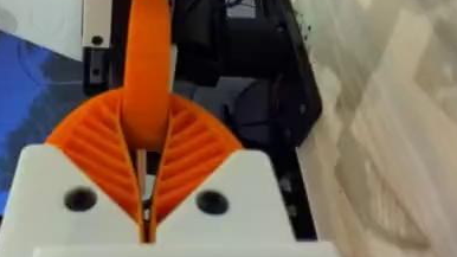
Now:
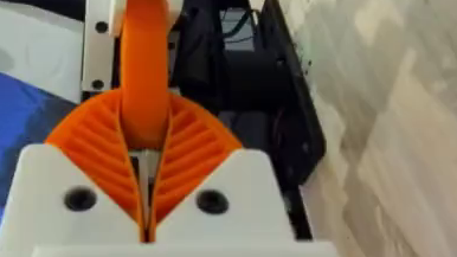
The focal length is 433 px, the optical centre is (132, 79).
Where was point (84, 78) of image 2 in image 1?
[84, 35]
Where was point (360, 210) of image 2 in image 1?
[352, 166]
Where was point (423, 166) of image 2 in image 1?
[412, 117]
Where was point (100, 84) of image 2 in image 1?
[99, 39]
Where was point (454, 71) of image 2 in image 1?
[445, 24]
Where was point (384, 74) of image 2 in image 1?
[379, 32]
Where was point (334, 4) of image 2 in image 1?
out of view
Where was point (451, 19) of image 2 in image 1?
out of view
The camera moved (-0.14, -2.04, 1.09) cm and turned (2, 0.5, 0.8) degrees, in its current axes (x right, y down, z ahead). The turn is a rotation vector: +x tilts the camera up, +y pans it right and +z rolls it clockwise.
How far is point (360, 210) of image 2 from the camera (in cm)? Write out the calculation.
In image 1: (352, 166)
Lens distortion: small
Corrected for the turn = (352, 166) rotated by (-2, -0.5, -0.8) degrees = (350, 178)
Parallax in y = 178 - 210 = -32 px
Pixels from centre = 178 - 79 = 99 px
Depth = (focal length * move down - pixels from centre * move ahead) / parallax = (433 * (-2.04) - 99 * 1.09) / (-32) = (-883.32 - 107.91) / (-32) = -991.23 / (-32) = 31.0 cm
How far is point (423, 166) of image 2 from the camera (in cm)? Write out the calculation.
In image 1: (412, 117)
Lens distortion: small
Corrected for the turn = (412, 117) rotated by (-2, -0.5, -0.8) degrees = (408, 128)
Parallax in y = 128 - 166 = -38 px
Pixels from centre = 128 - 79 = 49 px
Depth = (focal length * move down - pixels from centre * move ahead) / parallax = (433 * (-2.04) - 49 * 1.09) / (-38) = (-883.32 - 53.41) / (-38) = -936.73 / (-38) = 24.7 cm
